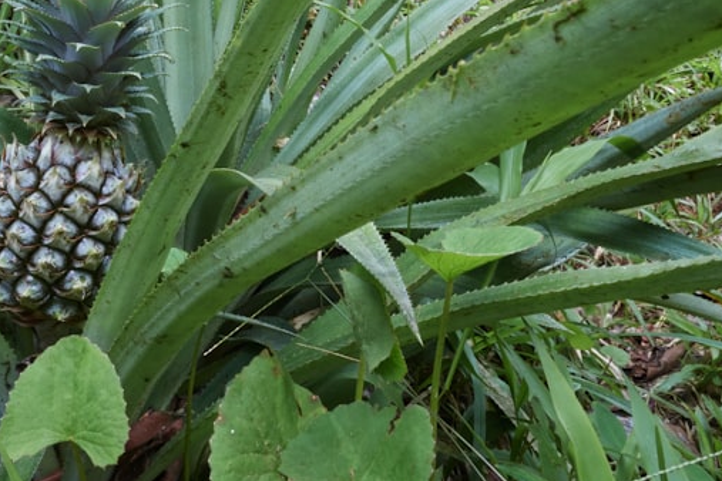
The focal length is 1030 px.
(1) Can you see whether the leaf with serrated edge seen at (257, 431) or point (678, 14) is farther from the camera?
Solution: The leaf with serrated edge seen at (257, 431)
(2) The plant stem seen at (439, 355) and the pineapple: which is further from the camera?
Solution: The pineapple
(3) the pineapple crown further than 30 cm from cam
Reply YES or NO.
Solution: YES
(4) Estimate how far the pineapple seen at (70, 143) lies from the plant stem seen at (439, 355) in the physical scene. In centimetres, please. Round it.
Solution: Approximately 29 cm
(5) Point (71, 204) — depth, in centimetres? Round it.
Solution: Approximately 68 cm
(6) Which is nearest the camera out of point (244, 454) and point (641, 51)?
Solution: Point (641, 51)
